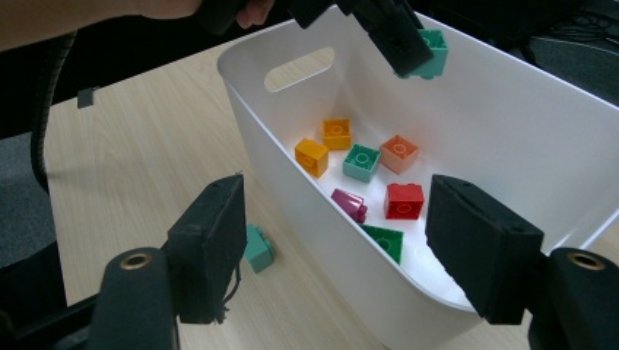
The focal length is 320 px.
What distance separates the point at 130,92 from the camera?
477mm

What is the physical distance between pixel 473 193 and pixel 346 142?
0.279 metres

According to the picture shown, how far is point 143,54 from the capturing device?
0.917 m

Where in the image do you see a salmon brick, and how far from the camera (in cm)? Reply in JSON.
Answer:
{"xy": [399, 153], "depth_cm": 33.7}

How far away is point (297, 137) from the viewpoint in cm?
37.2

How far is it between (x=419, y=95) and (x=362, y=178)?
0.333 ft

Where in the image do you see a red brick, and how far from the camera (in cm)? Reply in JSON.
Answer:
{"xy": [403, 200], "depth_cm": 28.9}

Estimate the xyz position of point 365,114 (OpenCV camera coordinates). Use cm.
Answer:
(7.0, -7.5, 38.5)

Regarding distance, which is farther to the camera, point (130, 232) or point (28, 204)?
point (28, 204)

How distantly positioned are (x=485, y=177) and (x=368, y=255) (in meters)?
0.195

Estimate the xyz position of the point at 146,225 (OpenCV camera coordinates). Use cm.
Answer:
(-16.9, 5.2, 33.0)

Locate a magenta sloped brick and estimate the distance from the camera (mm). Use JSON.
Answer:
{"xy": [349, 203], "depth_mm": 290}

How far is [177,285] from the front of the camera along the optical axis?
0.234 feet

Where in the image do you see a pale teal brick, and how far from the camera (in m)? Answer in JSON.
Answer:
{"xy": [361, 161], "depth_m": 0.345}

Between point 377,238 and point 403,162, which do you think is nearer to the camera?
point 377,238

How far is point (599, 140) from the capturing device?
0.201m

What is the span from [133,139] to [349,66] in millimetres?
290

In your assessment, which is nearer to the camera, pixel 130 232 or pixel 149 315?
pixel 149 315

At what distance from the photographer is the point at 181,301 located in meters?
0.073

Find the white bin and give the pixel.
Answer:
[292, 175]

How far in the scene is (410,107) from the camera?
0.333m

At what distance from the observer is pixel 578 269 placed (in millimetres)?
60

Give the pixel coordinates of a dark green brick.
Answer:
(384,241)
